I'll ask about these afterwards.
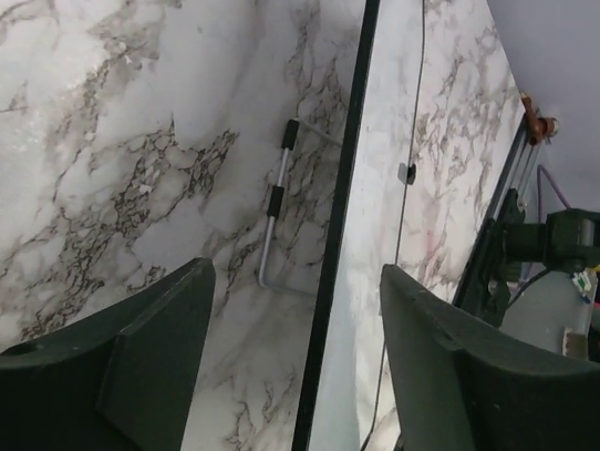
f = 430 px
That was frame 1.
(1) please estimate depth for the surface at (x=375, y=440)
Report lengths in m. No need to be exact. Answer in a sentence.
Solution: I'd estimate 0.45 m.
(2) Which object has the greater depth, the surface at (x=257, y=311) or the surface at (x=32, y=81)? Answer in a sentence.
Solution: The surface at (x=257, y=311) is further away.
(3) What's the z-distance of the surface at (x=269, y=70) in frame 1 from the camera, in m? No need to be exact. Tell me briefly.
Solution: Roughly 0.37 m from the viewpoint.
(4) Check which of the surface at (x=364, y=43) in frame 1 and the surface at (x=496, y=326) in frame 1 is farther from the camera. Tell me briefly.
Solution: The surface at (x=496, y=326) in frame 1, I'd say.
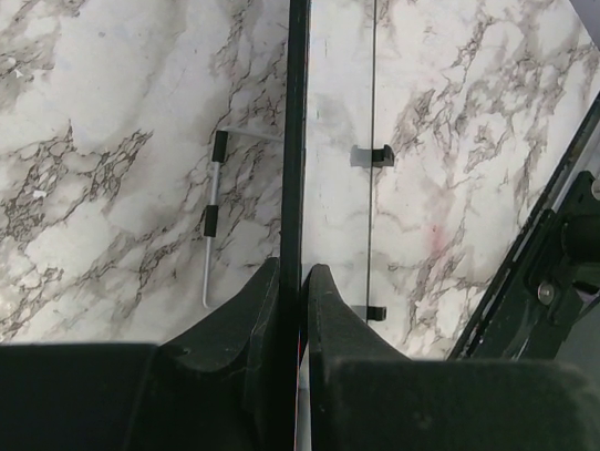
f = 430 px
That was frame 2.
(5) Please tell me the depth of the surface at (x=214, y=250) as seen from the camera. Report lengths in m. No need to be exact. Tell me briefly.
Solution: Maybe 0.37 m.
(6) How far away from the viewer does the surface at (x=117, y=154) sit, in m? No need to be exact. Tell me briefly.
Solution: 0.34 m or so.
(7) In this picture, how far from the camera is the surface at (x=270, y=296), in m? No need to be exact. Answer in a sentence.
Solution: The surface at (x=270, y=296) sits about 0.11 m away.
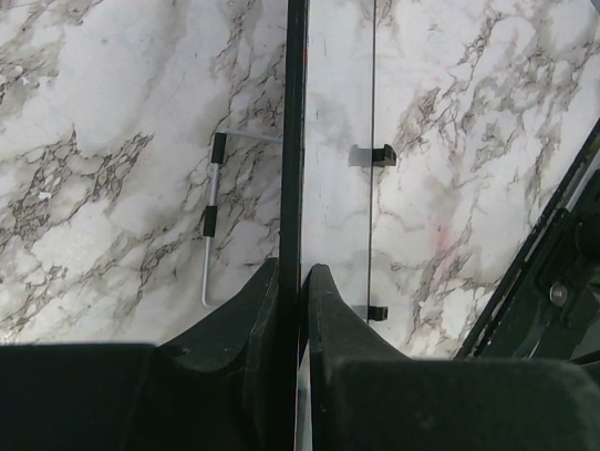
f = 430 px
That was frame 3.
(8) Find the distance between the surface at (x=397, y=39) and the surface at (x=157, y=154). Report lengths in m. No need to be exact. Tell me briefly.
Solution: Around 0.28 m.
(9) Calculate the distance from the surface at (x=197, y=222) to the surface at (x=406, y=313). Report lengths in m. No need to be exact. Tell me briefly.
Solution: Looks like 0.23 m.
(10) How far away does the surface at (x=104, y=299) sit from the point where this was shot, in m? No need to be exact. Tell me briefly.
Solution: Approximately 0.34 m.
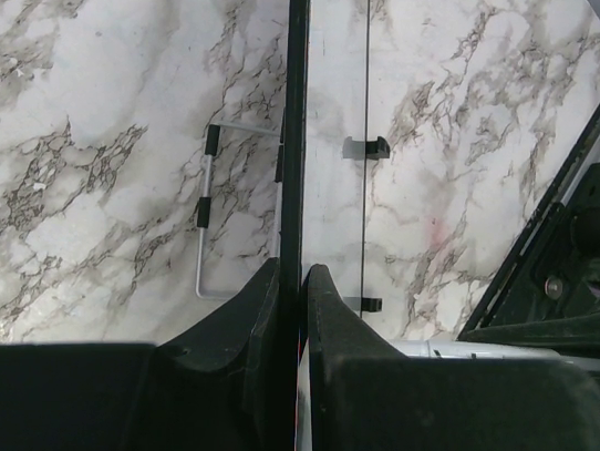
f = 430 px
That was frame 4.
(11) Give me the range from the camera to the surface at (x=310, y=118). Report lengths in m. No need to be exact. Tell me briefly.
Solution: About 0.13 m from the camera.
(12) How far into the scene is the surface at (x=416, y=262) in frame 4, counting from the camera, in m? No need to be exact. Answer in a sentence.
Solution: The depth is 0.46 m.
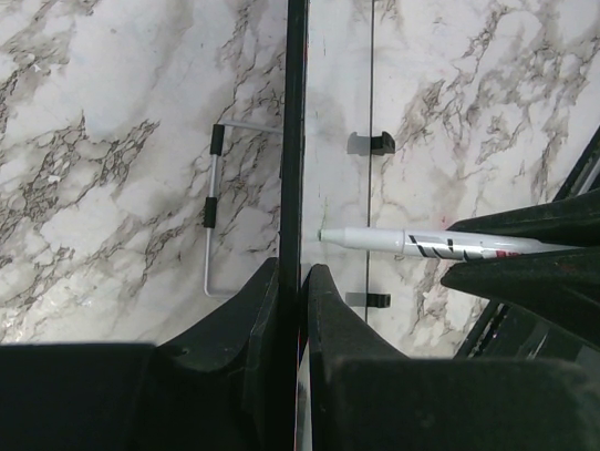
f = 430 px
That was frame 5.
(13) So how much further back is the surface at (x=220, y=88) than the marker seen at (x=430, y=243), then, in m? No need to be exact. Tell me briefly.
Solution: 0.24 m.
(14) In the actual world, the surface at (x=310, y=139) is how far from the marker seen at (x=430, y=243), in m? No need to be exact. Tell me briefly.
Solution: roughly 0.05 m
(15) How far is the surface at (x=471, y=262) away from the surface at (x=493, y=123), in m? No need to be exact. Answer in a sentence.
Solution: It's about 0.41 m.
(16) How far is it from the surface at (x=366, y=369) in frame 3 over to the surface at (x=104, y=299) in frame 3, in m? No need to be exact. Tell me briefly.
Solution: Roughly 0.35 m in a straight line.
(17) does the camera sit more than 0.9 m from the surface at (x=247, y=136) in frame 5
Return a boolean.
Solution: False
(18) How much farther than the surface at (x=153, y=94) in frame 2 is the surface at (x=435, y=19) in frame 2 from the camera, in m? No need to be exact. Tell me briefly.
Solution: By about 0.13 m.
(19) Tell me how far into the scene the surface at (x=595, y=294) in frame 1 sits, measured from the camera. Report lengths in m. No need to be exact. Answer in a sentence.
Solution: It's 1.07 m away.
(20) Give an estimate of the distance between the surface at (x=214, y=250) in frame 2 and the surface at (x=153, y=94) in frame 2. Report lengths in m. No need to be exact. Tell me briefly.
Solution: Estimated: 0.14 m.
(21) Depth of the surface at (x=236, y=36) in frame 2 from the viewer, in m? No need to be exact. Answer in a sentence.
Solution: It's roughly 0.38 m from the lens.
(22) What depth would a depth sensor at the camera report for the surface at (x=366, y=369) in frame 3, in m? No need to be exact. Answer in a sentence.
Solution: That's 0.03 m.
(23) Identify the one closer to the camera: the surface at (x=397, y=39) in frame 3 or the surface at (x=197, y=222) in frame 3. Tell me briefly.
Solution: Closer: the surface at (x=197, y=222) in frame 3
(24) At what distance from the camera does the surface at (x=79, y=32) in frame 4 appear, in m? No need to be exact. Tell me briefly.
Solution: About 0.34 m from the camera.
